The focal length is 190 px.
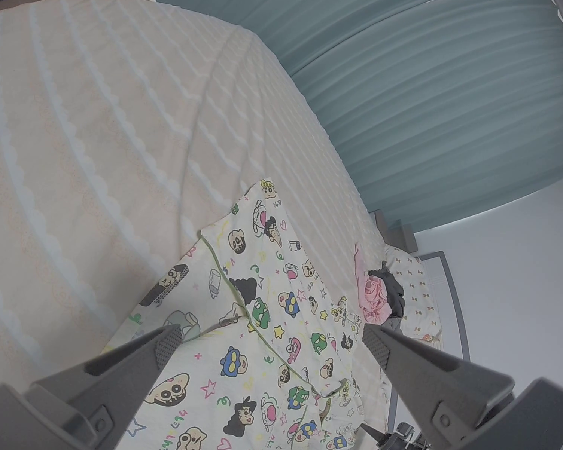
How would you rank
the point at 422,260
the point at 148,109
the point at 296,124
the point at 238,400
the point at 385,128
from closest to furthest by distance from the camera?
the point at 238,400 → the point at 148,109 → the point at 296,124 → the point at 385,128 → the point at 422,260

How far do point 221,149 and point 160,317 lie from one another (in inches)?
11.36

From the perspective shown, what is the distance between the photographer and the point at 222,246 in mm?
262

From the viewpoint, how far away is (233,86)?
44.2 centimetres

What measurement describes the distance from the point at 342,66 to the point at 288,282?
1312mm

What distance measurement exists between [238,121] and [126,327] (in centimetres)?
43.3

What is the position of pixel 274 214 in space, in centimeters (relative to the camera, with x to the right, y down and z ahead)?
(-1.5, -2.2, 40.0)

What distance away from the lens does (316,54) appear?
37.87 inches

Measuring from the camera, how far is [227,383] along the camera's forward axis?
0.649 ft

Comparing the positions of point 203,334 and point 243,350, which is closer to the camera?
point 203,334

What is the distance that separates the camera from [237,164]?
35.4 cm

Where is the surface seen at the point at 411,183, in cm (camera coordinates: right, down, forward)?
(103.5, -33.2, 137.4)

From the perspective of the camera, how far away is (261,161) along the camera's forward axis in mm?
428

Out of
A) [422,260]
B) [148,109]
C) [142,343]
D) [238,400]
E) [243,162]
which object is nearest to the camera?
[142,343]

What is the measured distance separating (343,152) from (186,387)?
4.986ft

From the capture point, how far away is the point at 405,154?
1239 millimetres

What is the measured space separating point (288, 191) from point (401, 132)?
1186mm

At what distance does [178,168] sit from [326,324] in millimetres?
451

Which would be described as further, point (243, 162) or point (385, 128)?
point (385, 128)

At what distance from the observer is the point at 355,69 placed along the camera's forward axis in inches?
38.18

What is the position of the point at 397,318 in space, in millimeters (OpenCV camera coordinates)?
(571, 453, 809)

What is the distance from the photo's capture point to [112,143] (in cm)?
18.0

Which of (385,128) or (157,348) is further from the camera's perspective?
(385,128)
